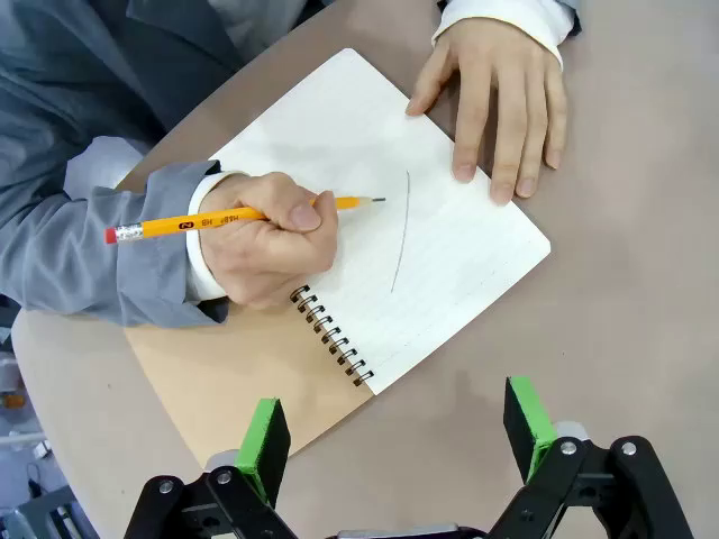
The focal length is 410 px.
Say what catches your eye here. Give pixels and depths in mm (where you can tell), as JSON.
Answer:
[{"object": "paper", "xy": [449, 225], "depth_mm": 244}, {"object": "yellow pencil", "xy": [225, 220], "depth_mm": 195}, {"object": "wire coil", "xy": [333, 337]}, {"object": "spiral-bound notebook", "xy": [225, 381], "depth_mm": 264}]

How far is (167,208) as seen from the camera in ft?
0.775

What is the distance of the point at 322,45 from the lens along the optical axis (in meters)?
0.286

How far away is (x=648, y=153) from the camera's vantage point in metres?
0.223

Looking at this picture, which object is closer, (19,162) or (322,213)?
(322,213)

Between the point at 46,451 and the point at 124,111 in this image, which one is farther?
the point at 46,451

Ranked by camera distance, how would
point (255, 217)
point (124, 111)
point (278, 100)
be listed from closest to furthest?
1. point (255, 217)
2. point (278, 100)
3. point (124, 111)

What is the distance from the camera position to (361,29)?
0.923ft

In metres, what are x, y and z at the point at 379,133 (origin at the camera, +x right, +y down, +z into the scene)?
(0.013, -0.096, 0.262)

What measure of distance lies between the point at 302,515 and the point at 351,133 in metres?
0.263

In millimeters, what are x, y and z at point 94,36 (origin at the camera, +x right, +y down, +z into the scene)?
(-204, -184, 226)

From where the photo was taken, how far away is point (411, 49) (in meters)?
0.269

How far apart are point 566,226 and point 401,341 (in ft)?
0.415

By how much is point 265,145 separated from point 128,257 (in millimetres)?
124

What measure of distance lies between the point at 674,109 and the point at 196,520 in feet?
1.193

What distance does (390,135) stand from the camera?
261 millimetres

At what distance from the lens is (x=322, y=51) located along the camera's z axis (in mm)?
286

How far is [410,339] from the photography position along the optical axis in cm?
23.9
